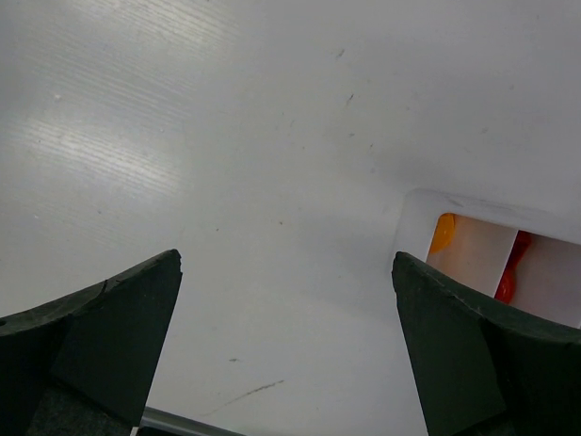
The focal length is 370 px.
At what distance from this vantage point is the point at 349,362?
1.262 ft

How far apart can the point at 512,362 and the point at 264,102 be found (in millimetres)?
276

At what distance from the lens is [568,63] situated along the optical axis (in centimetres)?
29.7

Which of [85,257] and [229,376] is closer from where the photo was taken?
[85,257]

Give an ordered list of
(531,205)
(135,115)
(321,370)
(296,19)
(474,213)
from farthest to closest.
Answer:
1. (321,370)
2. (531,205)
3. (135,115)
4. (296,19)
5. (474,213)

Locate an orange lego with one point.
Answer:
(442, 233)

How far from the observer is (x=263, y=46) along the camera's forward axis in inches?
11.49

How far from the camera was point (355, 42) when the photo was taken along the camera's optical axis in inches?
11.47

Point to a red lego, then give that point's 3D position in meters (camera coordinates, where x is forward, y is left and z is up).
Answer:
(508, 286), at (0.297, -0.178, -0.056)

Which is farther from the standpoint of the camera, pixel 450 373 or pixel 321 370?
pixel 321 370

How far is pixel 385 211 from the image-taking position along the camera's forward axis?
1.099 feet

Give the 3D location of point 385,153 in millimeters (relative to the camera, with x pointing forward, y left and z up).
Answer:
(319, -83, 56)

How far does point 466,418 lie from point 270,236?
0.873 ft

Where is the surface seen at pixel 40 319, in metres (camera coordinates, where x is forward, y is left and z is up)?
(0.081, 0.054, -0.022)

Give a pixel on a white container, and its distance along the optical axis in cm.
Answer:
(418, 211), 29.8 cm

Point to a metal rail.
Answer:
[192,425]

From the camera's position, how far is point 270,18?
0.285 meters

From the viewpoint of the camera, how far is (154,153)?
0.316 meters

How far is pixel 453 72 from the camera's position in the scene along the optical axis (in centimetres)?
29.9

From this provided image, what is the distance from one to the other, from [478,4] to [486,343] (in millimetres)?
306

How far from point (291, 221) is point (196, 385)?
0.207 metres
